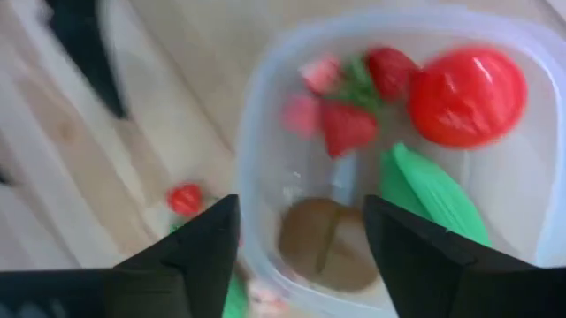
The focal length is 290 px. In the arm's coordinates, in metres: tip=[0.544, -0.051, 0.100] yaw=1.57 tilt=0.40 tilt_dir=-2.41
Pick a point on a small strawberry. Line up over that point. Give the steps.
Small strawberry: at (321, 71)
Where the gripper would land: (334, 178)
Gap right in the image ≈ -0.006 m
Gap up in the image ≈ 0.067 m
Image right, in the arm's axes = (cos(yaw), sin(yaw)) = (cos(1.57), sin(1.57)) = (0.001, 1.000)
Image up, in the arm's axes = (-sin(yaw), cos(yaw)) = (-1.000, 0.001)
Move = gap right × image right + gap up × image up = -0.006 × (0.001, 1.000) + 0.067 × (-1.000, 0.001) = (-0.067, -0.006) m
Target = tip + move = (0.544, -0.051) + (-0.067, -0.006) = (0.477, -0.057) m
Length of the move = √((-0.067)² + (-0.006)²) = 0.067 m
Lined up before the move (within 0.02 m)? 0.067 ≥ 0.02, so no
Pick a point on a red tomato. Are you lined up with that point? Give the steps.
Red tomato: at (469, 91)
Where the gripper would land: (334, 178)
Gap right in the image ≈ 0.066 m
Gap up in the image ≈ 0.048 m
Image right, in the arm's axes = (cos(yaw), sin(yaw)) = (cos(1.57), sin(1.57)) = (0.001, 1.000)
Image up, in the arm's axes = (-sin(yaw), cos(yaw)) = (-1.000, 0.001)
Move = gap right × image right + gap up × image up = 0.066 × (0.001, 1.000) + 0.048 × (-1.000, 0.001) = (-0.048, 0.066) m
Target = tip + move = (0.544, -0.051) + (-0.048, 0.066) = (0.496, 0.015) m
Length of the move = √((-0.048)² + 0.066²) = 0.082 m
Lined up (within 0.02 m)? 0.082 ≥ 0.02, so no
